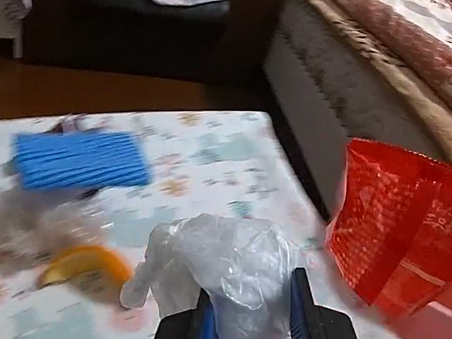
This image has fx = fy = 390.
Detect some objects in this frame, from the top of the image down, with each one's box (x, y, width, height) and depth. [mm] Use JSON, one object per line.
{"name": "blue cloth", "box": [13, 132, 138, 57], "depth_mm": 220}
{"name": "orange peel", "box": [38, 245, 95, 42], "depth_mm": 219}

